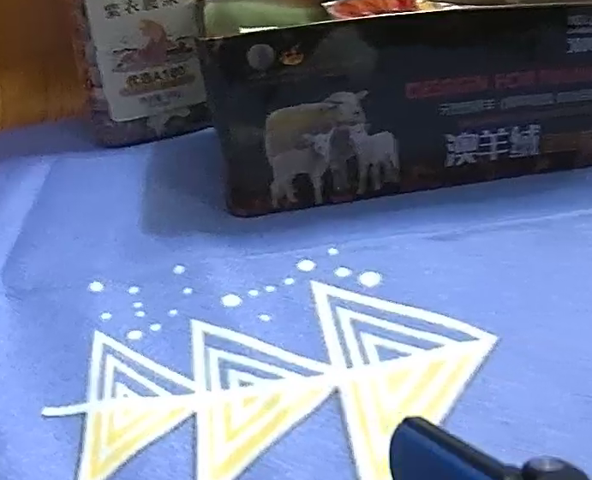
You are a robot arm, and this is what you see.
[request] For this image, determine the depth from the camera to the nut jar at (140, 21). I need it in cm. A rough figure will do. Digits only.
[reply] 35
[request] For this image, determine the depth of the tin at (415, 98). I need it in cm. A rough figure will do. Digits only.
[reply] 27
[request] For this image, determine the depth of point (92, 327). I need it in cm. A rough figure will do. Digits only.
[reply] 23
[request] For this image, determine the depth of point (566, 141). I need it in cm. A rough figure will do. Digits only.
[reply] 29
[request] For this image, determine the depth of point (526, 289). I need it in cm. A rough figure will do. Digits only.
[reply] 22
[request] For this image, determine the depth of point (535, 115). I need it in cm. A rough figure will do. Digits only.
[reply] 28
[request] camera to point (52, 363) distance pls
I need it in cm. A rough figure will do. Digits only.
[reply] 21
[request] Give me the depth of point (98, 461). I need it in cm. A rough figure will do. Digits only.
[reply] 17
